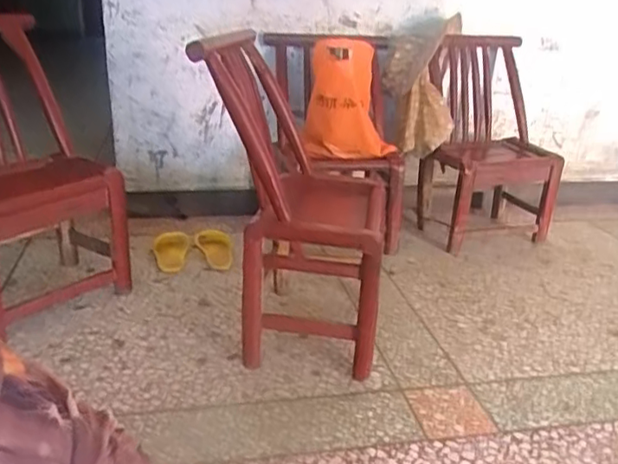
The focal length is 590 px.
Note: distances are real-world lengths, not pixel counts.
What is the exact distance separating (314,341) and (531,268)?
827 millimetres

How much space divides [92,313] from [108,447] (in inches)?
46.56

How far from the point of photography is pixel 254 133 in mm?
1143

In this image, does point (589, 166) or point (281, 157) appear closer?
point (281, 157)

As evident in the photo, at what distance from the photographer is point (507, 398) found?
120.7 centimetres

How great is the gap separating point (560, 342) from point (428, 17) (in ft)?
3.509

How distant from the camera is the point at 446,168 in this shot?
6.431ft

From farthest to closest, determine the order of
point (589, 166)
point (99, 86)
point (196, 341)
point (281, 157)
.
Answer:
point (589, 166) > point (99, 86) > point (281, 157) > point (196, 341)

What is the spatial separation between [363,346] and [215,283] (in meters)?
0.525

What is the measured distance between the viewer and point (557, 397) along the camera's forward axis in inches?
48.36

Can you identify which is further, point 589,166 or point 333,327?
point 589,166

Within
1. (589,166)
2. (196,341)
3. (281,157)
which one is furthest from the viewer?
(589,166)

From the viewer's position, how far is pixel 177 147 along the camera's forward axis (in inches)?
75.09

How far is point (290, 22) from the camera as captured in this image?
1813 millimetres

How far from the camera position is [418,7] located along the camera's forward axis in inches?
76.74

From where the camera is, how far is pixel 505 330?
57.34 inches

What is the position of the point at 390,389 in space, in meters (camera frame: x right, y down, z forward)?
(0.168, 0.322, 1.211)

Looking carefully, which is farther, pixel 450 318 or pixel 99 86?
pixel 99 86

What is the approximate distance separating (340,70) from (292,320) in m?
0.813

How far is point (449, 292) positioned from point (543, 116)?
2.845 feet

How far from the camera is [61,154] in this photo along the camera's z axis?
1484mm

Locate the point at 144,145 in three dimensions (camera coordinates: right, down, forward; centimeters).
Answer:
(-51.9, -27.5, 186.7)

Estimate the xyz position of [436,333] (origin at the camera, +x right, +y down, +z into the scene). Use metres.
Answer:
(0.307, 0.245, 1.421)
